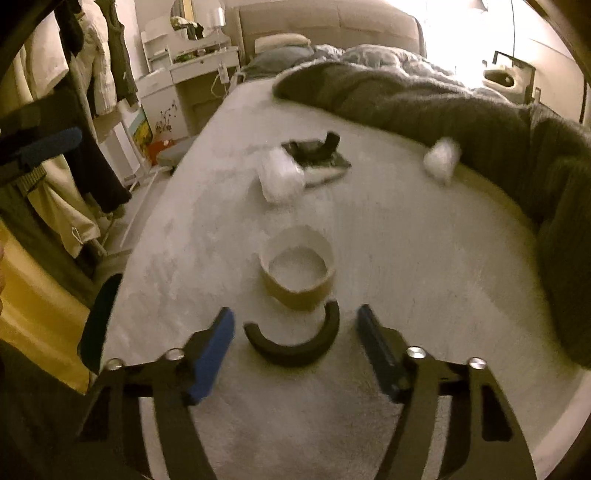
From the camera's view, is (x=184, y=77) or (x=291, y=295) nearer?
(x=291, y=295)

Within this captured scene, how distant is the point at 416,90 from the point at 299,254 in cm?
37.5

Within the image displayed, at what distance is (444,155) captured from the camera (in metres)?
0.20

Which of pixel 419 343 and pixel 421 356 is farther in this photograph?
pixel 419 343

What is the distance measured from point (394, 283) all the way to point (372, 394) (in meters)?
0.07

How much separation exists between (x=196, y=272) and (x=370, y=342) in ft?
0.41

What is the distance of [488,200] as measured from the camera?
6.90 inches

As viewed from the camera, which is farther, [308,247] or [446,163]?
[446,163]

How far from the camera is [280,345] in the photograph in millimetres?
116

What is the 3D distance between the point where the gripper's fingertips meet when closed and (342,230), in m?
0.07

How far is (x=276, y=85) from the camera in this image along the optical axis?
1.489 ft

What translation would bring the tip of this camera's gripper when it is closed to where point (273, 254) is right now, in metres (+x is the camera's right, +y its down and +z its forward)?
(-0.017, -0.032, 0.029)

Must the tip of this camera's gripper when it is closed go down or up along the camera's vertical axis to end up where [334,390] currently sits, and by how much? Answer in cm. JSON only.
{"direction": "down", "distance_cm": 3.5}

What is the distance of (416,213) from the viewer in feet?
0.57

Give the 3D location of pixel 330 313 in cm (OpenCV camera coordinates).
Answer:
(1.8, 3.4, 11.5)

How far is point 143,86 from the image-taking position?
3.331 ft

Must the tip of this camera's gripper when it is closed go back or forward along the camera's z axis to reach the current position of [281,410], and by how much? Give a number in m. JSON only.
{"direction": "back", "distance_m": 0.037}

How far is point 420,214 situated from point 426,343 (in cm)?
11.3

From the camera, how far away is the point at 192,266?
0.529ft

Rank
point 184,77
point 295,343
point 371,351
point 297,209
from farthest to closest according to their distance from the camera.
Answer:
point 184,77 > point 297,209 > point 295,343 > point 371,351

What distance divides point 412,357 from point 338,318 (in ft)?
0.16

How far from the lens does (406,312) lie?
12.1cm

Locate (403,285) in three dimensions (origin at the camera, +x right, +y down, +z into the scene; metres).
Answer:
(0.069, 0.024, 0.133)

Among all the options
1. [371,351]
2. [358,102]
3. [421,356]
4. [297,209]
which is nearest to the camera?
[421,356]

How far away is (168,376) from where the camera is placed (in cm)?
5.9

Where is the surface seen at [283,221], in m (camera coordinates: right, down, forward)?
(-0.010, -0.021, 0.182)
